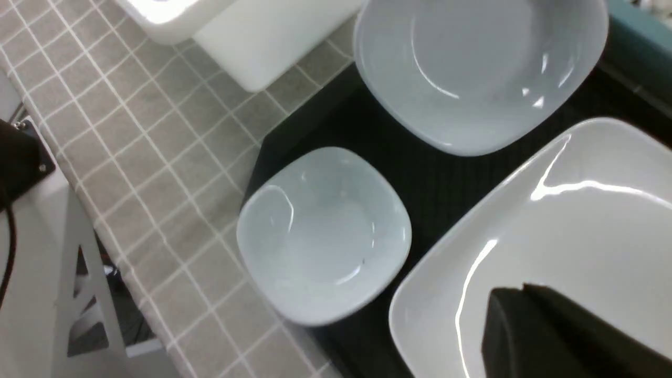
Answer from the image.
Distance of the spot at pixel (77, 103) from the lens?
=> Approx. 50.4cm.
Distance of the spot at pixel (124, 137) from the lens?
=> Approx. 47.6cm.
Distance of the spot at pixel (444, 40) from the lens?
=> Approx. 29.3cm.
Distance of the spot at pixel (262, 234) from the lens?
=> Approx. 38.8cm.
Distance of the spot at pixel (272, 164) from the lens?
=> Approx. 40.3cm.
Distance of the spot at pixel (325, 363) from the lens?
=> Approx. 36.2cm.
